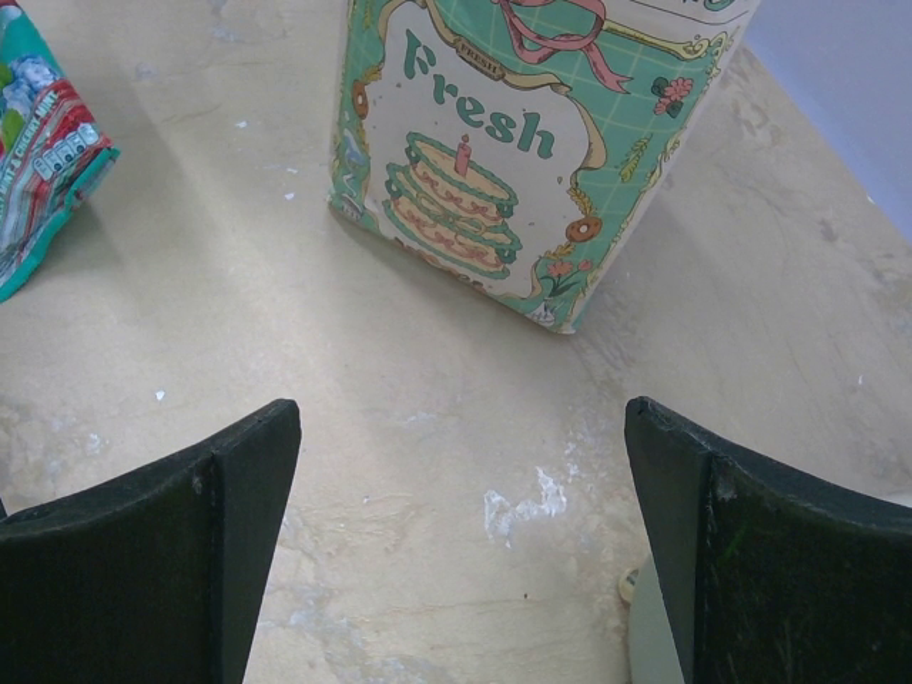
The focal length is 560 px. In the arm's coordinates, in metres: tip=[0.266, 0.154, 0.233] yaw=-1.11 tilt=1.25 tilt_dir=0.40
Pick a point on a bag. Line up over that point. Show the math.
Bag: at (508, 136)
Where the gripper would land: (403, 494)
Gap right in the picture ≈ 0.031 m
Gap up in the picture ≈ 0.144 m
Picture right, in the arm's axes = (cos(yaw), sin(yaw)) = (cos(-1.11), sin(-1.11)) = (0.445, -0.896)
Picture up, in the arm's axes = (-sin(yaw), cos(yaw)) = (0.896, 0.445)
Move = gap right × picture right + gap up × picture up = 0.031 × (0.445, -0.896) + 0.144 × (0.896, 0.445) = (0.143, 0.036) m
Target = tip + move = (0.266, 0.154) + (0.143, 0.036) = (0.409, 0.190) m
Length of the move = √(0.143² + 0.036²) = 0.147 m
Lined up before the move (within 0.02 m)? 0.147 ≥ 0.02, so no
